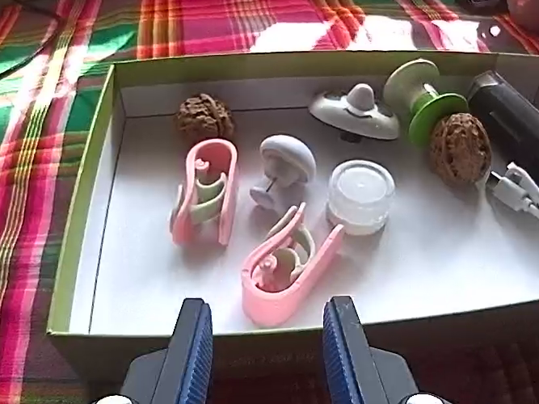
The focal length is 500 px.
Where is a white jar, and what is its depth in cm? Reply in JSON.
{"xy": [360, 195], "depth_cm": 19.5}
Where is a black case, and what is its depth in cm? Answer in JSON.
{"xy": [523, 128], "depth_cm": 21.4}
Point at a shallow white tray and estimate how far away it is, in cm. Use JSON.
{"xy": [94, 195], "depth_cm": 19.4}
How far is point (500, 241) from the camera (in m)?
0.200
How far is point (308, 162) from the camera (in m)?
0.207
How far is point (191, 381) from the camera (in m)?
0.088
